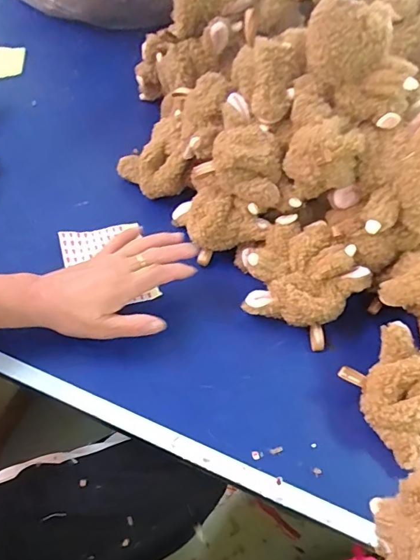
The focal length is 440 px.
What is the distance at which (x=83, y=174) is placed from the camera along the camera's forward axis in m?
0.614

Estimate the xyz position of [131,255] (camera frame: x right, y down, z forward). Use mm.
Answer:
(-82, -22, 454)

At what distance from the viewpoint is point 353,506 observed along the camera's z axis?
382 millimetres

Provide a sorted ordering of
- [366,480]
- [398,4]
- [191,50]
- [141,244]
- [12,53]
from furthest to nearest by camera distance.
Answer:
[12,53]
[191,50]
[398,4]
[141,244]
[366,480]

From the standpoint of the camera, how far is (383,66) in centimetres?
44.8

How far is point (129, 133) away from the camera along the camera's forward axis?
69.1cm

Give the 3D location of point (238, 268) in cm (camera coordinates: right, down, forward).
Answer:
(3.3, -1.1, 54.1)

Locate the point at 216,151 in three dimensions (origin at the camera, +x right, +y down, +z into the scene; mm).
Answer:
(5, -132, 492)

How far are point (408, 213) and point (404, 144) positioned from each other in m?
0.065

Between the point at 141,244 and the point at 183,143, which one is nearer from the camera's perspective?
the point at 141,244

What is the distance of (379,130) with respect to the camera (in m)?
0.470

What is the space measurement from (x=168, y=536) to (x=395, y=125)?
498 mm

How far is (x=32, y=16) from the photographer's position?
838mm

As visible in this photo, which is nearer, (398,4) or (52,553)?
(52,553)

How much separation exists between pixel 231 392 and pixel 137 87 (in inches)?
20.31

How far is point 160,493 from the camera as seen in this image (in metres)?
0.444

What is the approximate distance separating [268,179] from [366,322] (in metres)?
0.196

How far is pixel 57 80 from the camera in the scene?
737 mm

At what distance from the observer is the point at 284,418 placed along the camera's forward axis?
1.406ft

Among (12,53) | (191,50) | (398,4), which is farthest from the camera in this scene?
(12,53)

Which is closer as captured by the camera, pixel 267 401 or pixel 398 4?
pixel 267 401

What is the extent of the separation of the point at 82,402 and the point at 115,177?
325 mm

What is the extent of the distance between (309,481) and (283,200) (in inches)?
11.54
